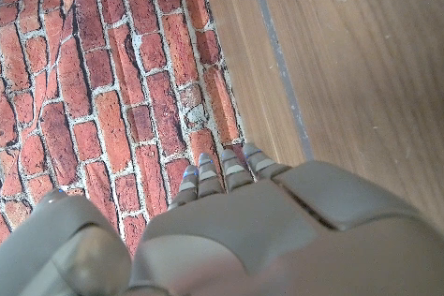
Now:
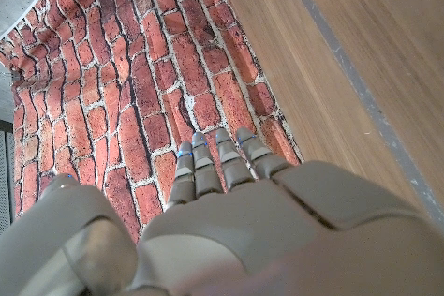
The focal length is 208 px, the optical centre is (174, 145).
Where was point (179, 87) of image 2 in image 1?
[126, 23]
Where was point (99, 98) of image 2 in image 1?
[40, 27]
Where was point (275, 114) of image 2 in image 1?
[219, 64]
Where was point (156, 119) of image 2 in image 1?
[100, 55]
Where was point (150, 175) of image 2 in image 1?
[90, 113]
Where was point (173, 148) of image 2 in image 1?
[116, 88]
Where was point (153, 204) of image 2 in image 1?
[91, 142]
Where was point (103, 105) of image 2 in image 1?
[44, 35]
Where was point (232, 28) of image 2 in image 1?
out of view
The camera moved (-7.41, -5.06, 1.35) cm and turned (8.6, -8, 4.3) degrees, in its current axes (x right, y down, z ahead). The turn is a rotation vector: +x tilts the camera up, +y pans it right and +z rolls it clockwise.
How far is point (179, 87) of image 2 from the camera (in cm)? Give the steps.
In image 1: (126, 23)
Lens distortion: small, but non-square pixels can throw off triangulation
Depth by eye ≈ 56.1 cm
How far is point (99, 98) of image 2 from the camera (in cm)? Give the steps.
In image 1: (40, 27)
Lens distortion: small, but non-square pixels can throw off triangulation
Depth by eye ≈ 67.1 cm
